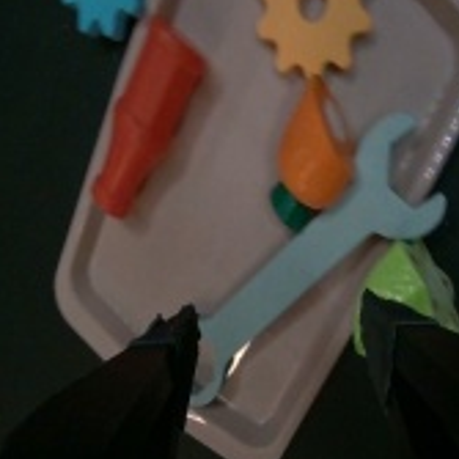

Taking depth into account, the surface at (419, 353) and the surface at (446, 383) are 12 mm apart.
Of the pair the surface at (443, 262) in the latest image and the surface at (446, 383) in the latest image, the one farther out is the surface at (443, 262) in the latest image.
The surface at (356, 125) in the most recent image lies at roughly 251 mm from the camera.
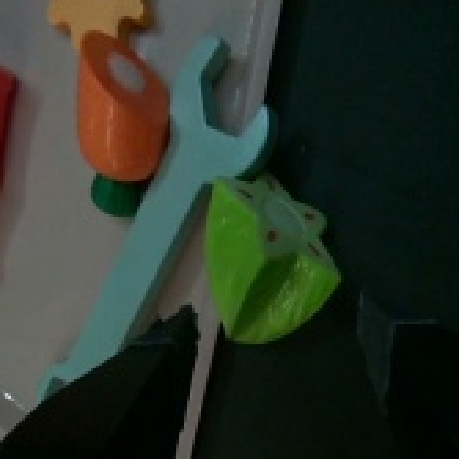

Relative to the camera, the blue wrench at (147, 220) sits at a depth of 220 mm.
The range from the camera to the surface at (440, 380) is 88 mm.
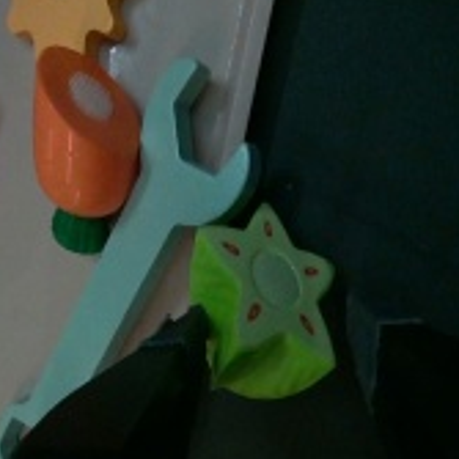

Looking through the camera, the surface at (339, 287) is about 171 mm away.
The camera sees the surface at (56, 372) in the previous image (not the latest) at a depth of 246 mm.
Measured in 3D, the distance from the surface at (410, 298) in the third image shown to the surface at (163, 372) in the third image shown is 108 mm.
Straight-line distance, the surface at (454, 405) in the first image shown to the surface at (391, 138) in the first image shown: 170 mm.
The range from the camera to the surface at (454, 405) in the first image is 83 mm.
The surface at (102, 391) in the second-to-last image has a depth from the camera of 92 mm.
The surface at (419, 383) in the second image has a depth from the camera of 99 mm.
